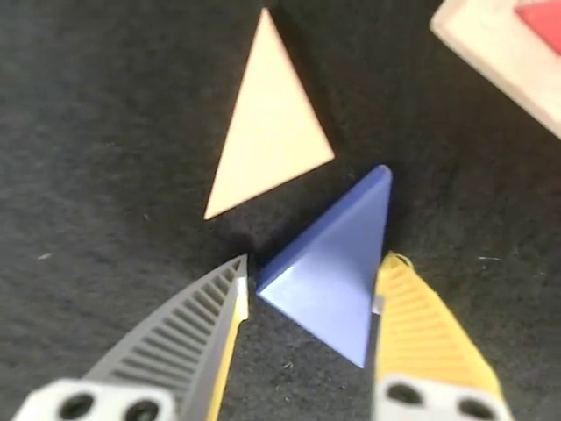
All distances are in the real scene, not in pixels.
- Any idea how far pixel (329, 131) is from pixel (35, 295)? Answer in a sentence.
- It comes to 92 mm.
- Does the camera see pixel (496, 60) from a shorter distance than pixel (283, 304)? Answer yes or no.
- Yes
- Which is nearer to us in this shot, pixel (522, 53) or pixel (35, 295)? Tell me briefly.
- Pixel (522, 53), I think.
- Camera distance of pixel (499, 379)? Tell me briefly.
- 140 mm from the camera.
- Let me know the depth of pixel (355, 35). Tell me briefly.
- Approximately 88 mm.
